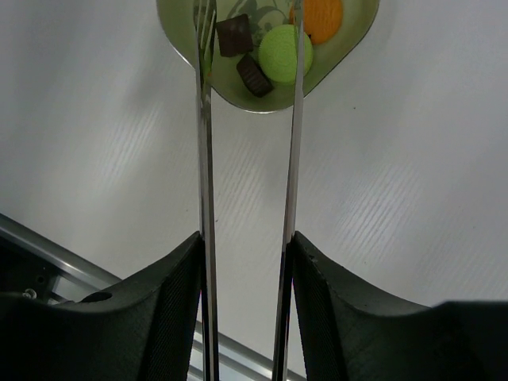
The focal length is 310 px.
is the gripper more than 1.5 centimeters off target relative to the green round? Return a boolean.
True
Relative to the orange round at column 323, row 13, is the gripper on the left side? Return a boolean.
True
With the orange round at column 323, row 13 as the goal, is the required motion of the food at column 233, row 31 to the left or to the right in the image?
right
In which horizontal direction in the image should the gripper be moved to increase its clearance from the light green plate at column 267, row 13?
left
